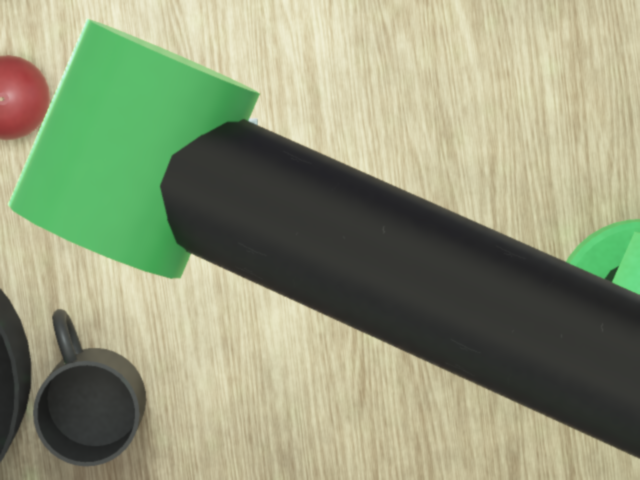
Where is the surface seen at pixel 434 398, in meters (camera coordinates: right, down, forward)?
(0.084, 0.117, 2.034)

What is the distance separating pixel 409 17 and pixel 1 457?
0.434m

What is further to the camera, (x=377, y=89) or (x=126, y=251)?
(x=377, y=89)

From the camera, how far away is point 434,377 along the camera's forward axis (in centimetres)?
203.3

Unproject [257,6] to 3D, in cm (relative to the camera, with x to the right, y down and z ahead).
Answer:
(-4.5, -17.0, 201.2)

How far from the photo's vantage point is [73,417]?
2031 millimetres

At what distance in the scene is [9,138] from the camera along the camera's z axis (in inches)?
78.02

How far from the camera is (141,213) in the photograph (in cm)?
136.5

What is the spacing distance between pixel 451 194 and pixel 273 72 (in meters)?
0.158

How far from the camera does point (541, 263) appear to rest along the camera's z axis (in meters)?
1.340

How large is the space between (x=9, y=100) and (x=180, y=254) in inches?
23.64

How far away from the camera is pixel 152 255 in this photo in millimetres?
1373

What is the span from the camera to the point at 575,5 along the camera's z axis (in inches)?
79.20

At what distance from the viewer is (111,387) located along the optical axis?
6.659ft

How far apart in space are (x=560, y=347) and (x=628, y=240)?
681mm

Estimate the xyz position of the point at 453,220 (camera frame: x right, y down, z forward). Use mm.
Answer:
(65, -10, 1354)

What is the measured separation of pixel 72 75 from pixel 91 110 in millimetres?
26

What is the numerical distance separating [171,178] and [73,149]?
51 mm

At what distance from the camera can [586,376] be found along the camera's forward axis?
1.316 metres

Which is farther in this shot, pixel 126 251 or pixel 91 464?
pixel 91 464
